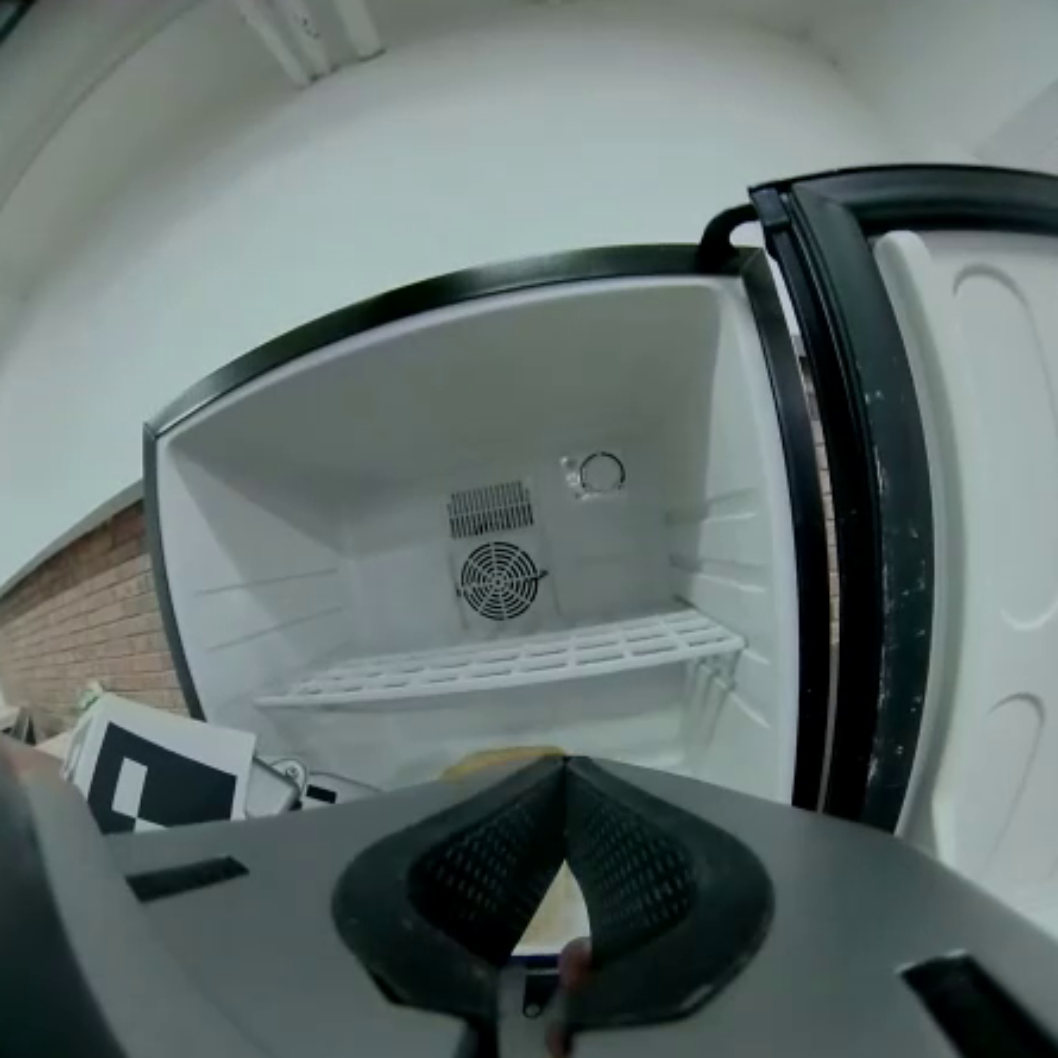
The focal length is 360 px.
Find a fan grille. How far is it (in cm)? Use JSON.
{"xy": [500, 576], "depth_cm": 37.1}
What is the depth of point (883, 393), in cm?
9.7
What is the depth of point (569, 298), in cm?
15.0
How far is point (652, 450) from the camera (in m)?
0.353
